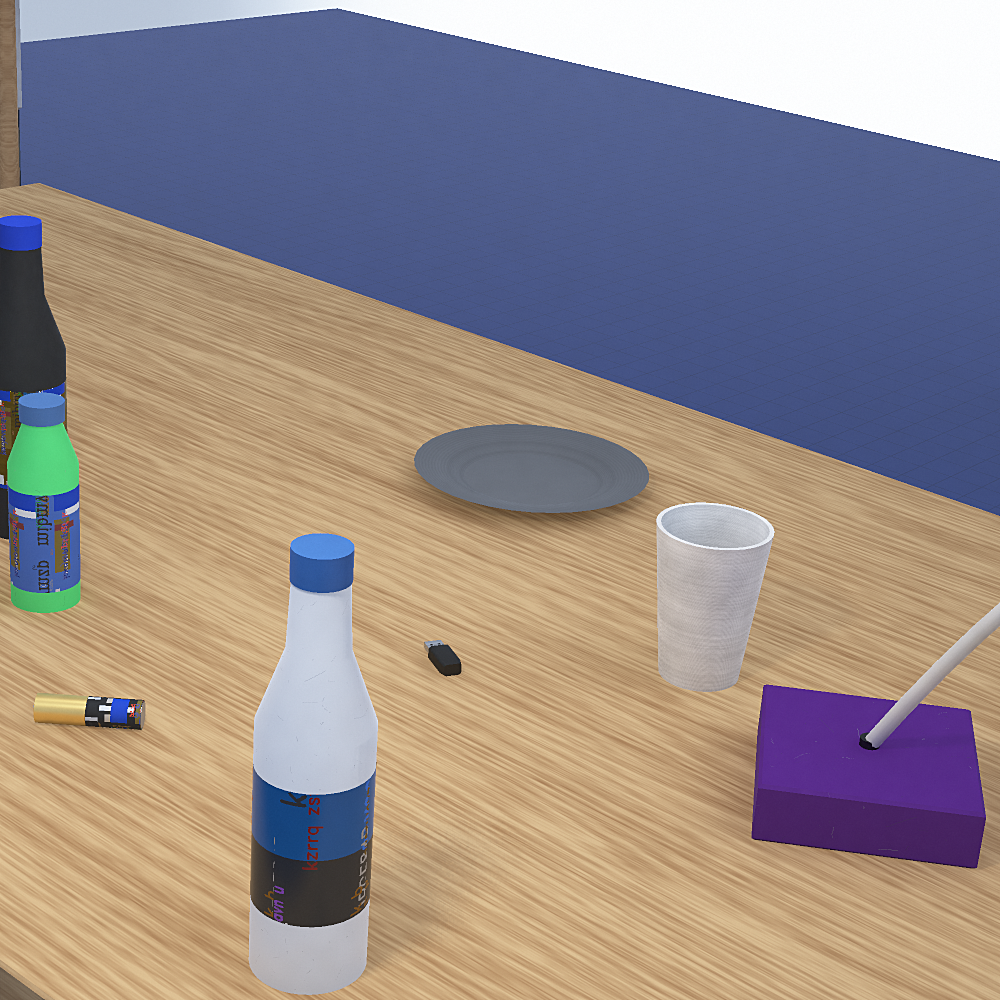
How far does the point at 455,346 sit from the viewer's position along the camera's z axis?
1.968 m

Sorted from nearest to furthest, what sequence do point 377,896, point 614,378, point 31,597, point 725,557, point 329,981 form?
point 329,981 → point 377,896 → point 725,557 → point 31,597 → point 614,378

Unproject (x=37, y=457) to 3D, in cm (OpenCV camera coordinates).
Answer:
(-30.4, -2.8, 134.9)

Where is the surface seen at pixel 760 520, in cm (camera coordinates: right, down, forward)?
(17.1, 1.3, 134.5)

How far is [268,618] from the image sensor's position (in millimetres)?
1404

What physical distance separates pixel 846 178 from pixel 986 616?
4.472 meters

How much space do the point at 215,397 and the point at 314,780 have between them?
86.7 centimetres

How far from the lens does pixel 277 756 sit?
97.3cm

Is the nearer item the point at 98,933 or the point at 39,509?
the point at 98,933

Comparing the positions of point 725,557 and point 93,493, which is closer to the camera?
point 725,557

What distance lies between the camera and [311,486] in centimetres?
162.4

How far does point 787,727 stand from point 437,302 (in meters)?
3.050

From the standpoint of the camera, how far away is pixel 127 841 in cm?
113.7

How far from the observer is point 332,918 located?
1.007m

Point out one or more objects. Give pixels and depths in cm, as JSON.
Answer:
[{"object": "cup", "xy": [707, 591], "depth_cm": 131.0}, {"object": "plate", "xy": [531, 468], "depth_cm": 167.9}]

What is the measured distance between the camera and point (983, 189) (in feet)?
17.919

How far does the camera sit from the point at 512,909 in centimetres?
110.1

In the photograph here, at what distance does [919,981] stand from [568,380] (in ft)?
3.021
